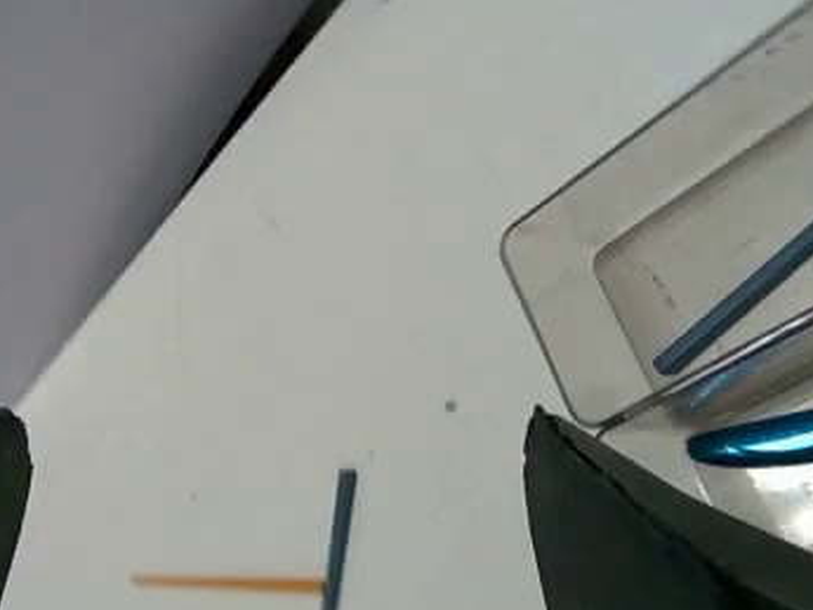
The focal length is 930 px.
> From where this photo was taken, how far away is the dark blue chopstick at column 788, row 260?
31.0 centimeters.
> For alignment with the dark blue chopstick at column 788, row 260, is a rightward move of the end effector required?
Yes.
